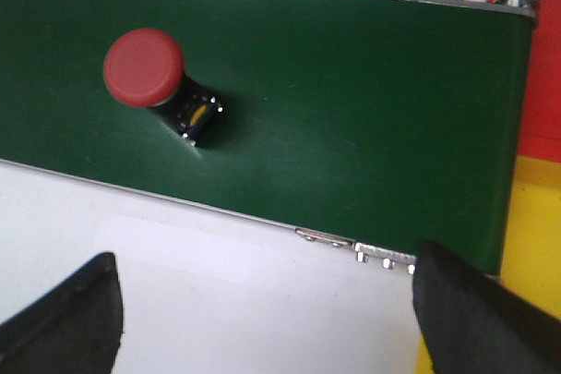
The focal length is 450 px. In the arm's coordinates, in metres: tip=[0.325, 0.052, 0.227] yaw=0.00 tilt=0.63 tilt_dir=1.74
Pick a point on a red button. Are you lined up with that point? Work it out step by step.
Red button: pixel (143, 63)
Where the gripper would land, going straight down: (310, 279)
Error right in the image ≈ -0.069 m
Error up in the image ≈ 0.102 m
Image right, in the arm's axes = (cos(yaw), sin(yaw)) = (cos(0.00), sin(0.00)) = (1.000, 0.000)
Image up, in the arm's axes = (-sin(yaw), cos(yaw)) = (0.000, 1.000)
Move = error right × image right + error up × image up = -0.069 × (1.000, 0.000) + 0.102 × (0.000, 1.000) = (-0.069, 0.102) m
Goal = tip + move = (0.325, 0.052) + (-0.069, 0.102) = (0.256, 0.154) m
Distance to move = √((-0.069)² + 0.102²) = 0.123 m
Lined up (within 0.02 m)? 0.123 ≥ 0.02, so no
